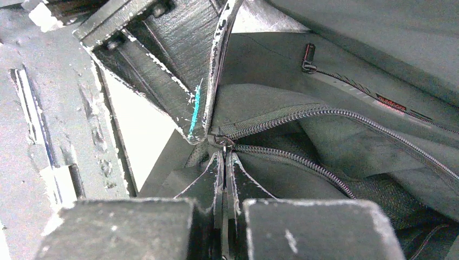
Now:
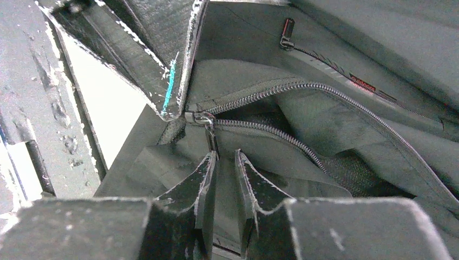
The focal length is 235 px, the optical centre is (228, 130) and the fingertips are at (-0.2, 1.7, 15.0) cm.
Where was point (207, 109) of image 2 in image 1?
[227, 134]
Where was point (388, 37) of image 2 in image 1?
[414, 56]
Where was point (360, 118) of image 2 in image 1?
[392, 143]
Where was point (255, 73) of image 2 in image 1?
[277, 98]
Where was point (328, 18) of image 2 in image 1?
[347, 41]
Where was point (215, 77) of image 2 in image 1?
[237, 102]
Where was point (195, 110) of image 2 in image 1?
[217, 133]
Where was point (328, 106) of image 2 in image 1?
[355, 131]
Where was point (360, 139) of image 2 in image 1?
[393, 164]
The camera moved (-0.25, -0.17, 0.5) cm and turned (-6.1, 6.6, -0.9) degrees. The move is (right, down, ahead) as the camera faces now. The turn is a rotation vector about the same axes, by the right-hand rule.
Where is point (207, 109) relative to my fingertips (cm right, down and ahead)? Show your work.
Same point in image 1: (227, 134)
Lens distortion: small
Corrected for the turn = (227, 134) rotated by (6.1, -6.6, 0.9) degrees = (200, 109)
Shift in x = 200 − 207 = -7 px, too small to triangulate
Depth by eye ≈ 13.4 cm
Right of the camera = (x − centre x) × depth / focal length = (207 − 228) × 13.4 / 235 = -1.2 cm
Down from the camera = (y − centre y) × depth / focal length = (109 − 130) × 13.4 / 235 = -1.2 cm
From the fingertips = (right, down, depth) − fingertips = (-1.2, -1.2, 13.4) − (-0.2, 1.7, 15.0) = (-1.0, -2.9, -1.6) cm
Would closing now pinch that exact spot? no
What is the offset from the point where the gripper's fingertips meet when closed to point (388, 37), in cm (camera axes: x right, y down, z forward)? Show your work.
Same point in image 1: (414, 56)
Lens distortion: small
Corrected for the turn = (414, 56) rotated by (6.1, -6.6, 0.9) degrees = (381, 37)
Shift in x = 381 − 388 = -7 px, too small to triangulate
Depth by eye ≈ 19.9 cm
Right of the camera ≈ 13.8 cm
Down from the camera ≈ -8.0 cm
From the fingertips = (right, down, depth) − fingertips = (13.8, -8.0, 19.9) − (-0.2, 1.7, 15.0) = (14.0, -9.7, 4.9) cm
Would closing now pinch that exact spot? no
